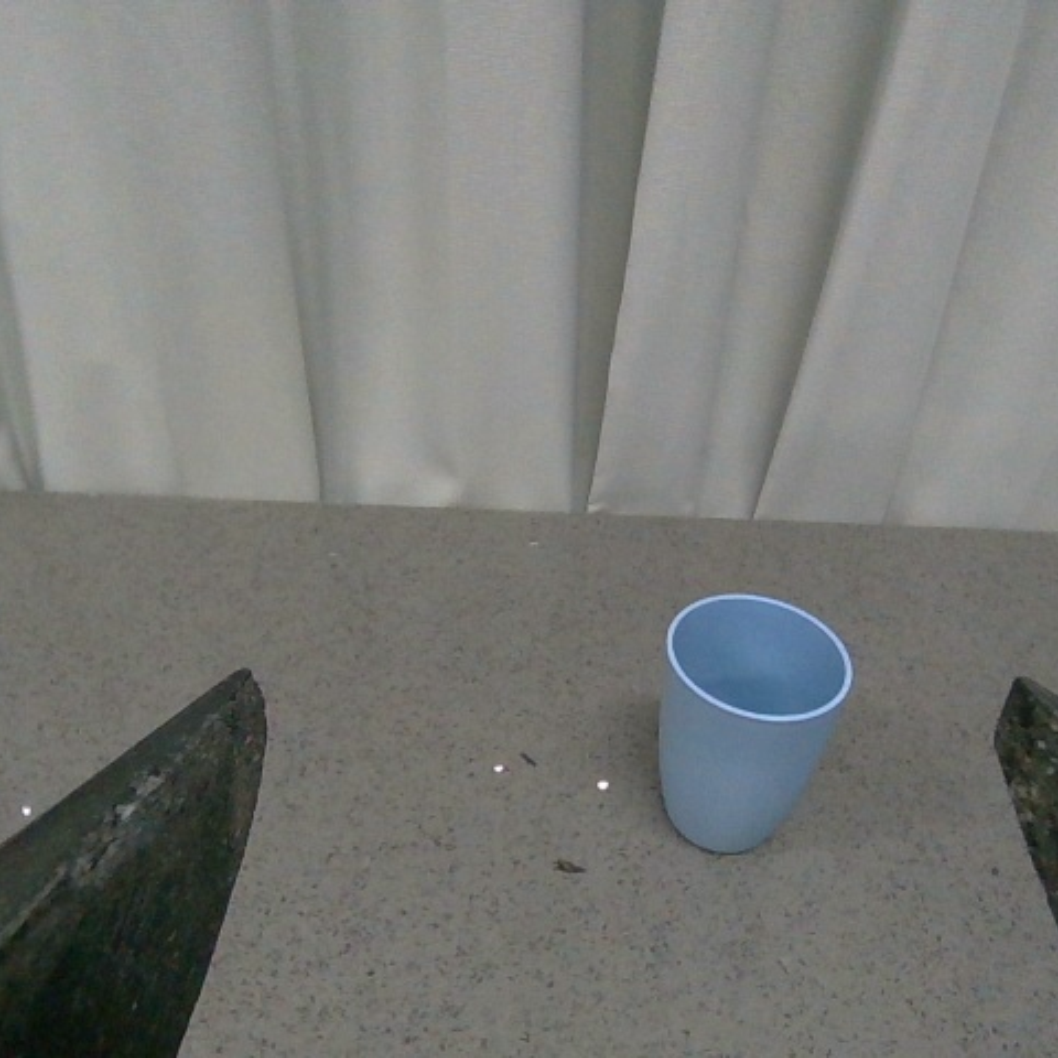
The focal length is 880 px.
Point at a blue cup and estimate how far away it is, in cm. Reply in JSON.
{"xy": [750, 719], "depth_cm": 34.4}
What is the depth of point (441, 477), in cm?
65.1
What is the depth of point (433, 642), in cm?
52.8
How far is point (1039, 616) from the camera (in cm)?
59.0
